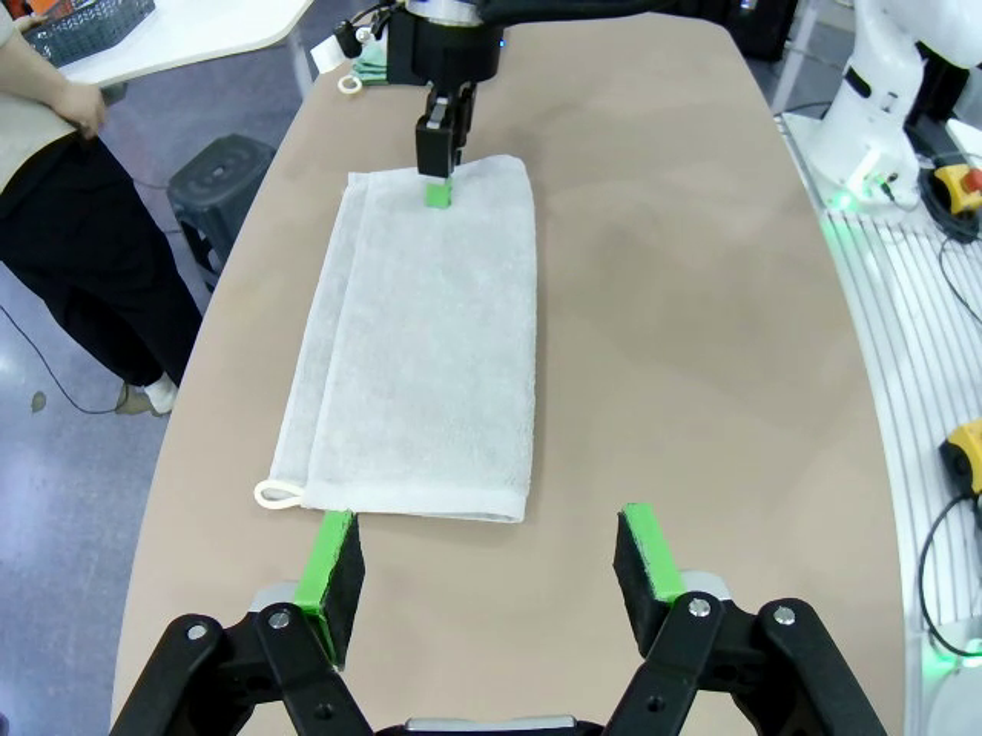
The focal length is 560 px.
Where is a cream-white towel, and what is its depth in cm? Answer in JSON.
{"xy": [424, 347], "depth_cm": 43.3}
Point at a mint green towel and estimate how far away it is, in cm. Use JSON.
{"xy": [369, 65], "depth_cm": 62.6}
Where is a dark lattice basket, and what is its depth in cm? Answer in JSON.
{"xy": [94, 28], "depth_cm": 77.9}
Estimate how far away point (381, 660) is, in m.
0.323
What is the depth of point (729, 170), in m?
0.533
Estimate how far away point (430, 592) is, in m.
0.345
